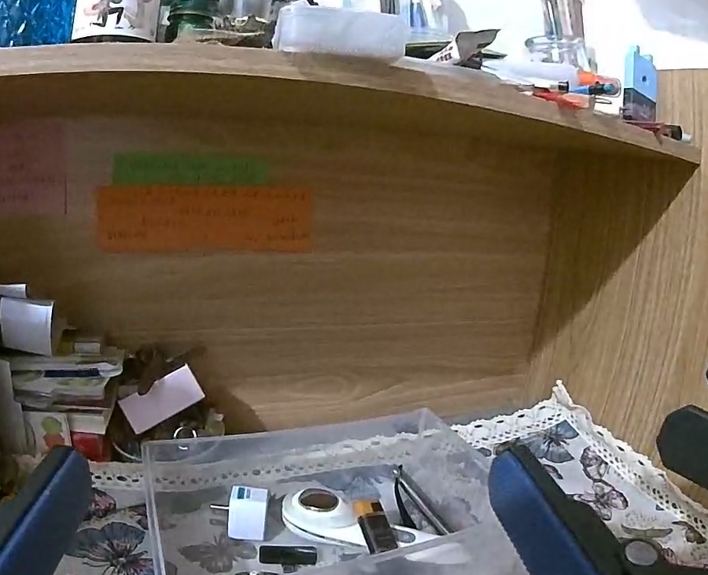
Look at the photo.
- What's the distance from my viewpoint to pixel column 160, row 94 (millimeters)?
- Estimated at 281 mm.
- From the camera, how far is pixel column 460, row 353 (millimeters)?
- 586 mm.
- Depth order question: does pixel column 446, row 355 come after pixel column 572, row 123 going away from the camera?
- Yes
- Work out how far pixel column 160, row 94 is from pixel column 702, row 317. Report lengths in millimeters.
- roughly 498 mm
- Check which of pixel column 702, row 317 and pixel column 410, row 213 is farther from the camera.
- It would be pixel column 410, row 213.
